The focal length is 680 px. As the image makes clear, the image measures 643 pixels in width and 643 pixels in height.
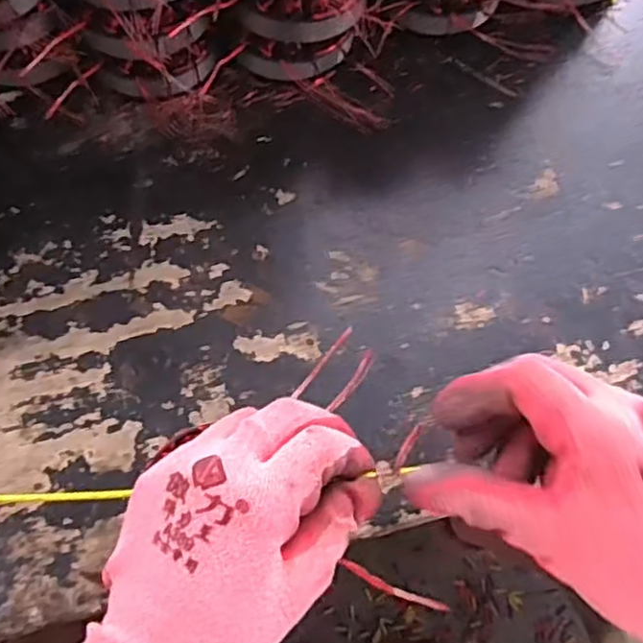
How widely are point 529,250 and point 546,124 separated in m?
0.096

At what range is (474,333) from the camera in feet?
1.283

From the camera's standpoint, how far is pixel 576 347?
1.286 feet

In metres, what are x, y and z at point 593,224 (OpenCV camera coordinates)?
(0.160, -0.061, 0.424)

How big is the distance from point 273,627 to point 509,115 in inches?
13.33

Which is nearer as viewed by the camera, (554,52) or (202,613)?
(202,613)

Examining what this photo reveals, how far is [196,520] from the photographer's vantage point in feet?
0.853

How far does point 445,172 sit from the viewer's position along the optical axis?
0.429m

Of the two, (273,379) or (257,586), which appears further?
(273,379)

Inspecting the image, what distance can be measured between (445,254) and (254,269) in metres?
0.113

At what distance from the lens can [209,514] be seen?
259 mm

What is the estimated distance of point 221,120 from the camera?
42.4 cm

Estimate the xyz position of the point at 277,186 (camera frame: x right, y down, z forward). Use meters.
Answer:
(-0.029, -0.085, 0.416)

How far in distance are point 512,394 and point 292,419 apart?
8.8cm

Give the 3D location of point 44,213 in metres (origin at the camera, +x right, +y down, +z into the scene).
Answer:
(-0.168, -0.066, 0.392)

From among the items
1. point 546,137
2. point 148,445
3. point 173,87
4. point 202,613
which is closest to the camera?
point 202,613

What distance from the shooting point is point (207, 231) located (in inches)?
15.77

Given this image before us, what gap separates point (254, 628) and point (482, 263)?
0.239 meters

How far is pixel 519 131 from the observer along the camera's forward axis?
44.5 centimetres

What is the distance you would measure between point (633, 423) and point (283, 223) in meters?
0.217

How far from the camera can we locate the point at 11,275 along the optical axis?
0.377 m

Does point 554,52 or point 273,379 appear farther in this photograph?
point 554,52

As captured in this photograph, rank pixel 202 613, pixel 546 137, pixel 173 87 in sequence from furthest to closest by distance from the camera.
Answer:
pixel 546 137
pixel 173 87
pixel 202 613
